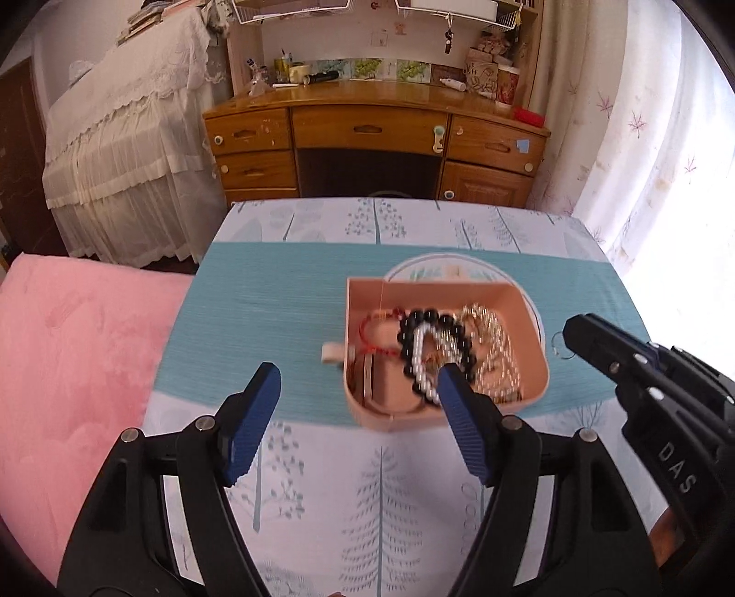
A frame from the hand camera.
1. What's the camera depth reading for the wooden desk near (377,147)?
(A) 38.0 cm
(B) 82.7 cm
(C) 17.4 cm
B
2. What is the depth value of the pink tray near (538,386)?
(A) 20.6 cm
(B) 54.5 cm
(C) 12.6 cm
(D) 33.5 cm
A
3. In three-dimensional space, how far apart are point (163,416) and the tree-print cloth near (391,496)?
(A) 22.8 cm
(B) 10.8 cm
(C) 101.8 cm
(D) 48.2 cm
A
4. Work out how far point (410,210) is from the camera's viewpoint.
(A) 42.3 cm
(B) 25.9 cm
(C) 112.9 cm
(D) 69.1 cm
A
5. What's the camera depth reading for point (440,180)?
(A) 88.2 cm
(B) 160.8 cm
A
6. How far is it from point (410,210) over to the pink tray near (538,386)?
(A) 31.2 cm
(B) 90.4 cm
(C) 53.1 cm
(D) 18.4 cm
A
7. I need to know: is the tree-print cloth near (391,496) over 30 cm from the camera?
(A) Yes
(B) No
B
